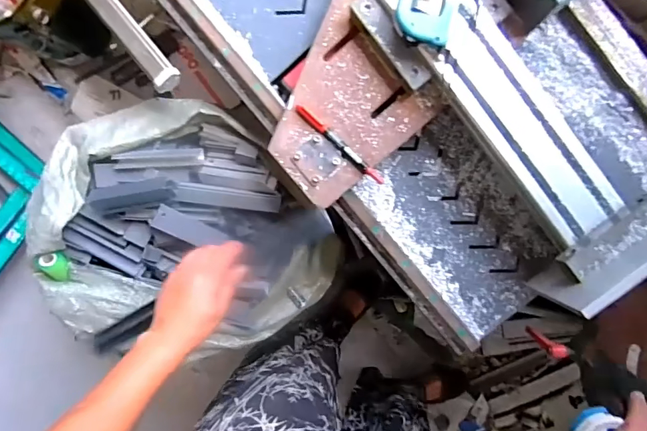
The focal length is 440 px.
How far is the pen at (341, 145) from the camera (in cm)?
54.4
